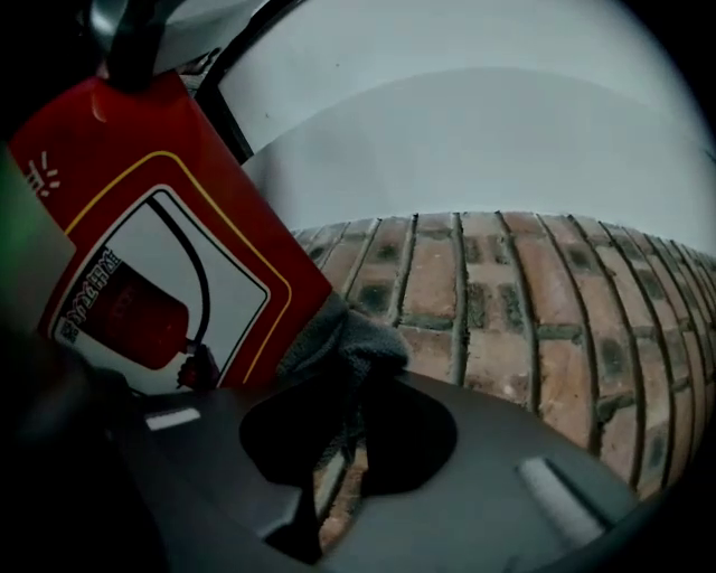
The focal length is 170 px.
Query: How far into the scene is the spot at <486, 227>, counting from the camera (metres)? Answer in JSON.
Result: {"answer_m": 0.176}
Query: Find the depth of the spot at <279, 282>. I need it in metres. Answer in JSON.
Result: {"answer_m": 0.076}
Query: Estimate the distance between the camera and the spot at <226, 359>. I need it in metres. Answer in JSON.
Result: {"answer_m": 0.066}
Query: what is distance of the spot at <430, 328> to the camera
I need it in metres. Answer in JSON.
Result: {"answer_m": 0.132}
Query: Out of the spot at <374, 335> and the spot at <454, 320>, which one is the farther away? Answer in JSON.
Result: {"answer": "spot at <454, 320>"}
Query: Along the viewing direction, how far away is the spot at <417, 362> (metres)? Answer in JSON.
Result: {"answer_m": 0.119}
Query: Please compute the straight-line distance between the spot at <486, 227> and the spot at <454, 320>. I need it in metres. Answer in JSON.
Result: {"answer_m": 0.137}
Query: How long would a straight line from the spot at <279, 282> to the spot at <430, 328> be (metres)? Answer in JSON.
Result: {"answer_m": 0.120}
